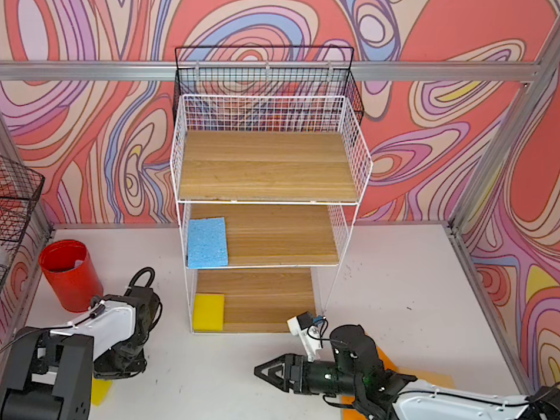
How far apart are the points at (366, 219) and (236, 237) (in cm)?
56.7
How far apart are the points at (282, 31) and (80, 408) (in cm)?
82.0
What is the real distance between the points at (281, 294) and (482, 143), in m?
0.645
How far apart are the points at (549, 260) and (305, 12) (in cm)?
73.1
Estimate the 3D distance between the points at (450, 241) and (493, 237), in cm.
11.6
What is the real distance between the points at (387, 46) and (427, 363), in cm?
70.2
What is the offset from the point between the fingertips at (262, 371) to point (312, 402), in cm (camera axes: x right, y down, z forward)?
11.1, 8.4, 8.0
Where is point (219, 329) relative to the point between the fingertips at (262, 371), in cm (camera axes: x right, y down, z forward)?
-8.7, -5.8, 15.8
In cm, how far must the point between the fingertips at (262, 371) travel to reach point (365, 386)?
21.1
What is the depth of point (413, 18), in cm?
88.4
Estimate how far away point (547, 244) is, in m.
0.924
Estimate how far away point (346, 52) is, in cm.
92.8
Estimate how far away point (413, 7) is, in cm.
86.8
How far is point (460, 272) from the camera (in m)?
1.146
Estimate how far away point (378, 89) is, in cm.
100.3
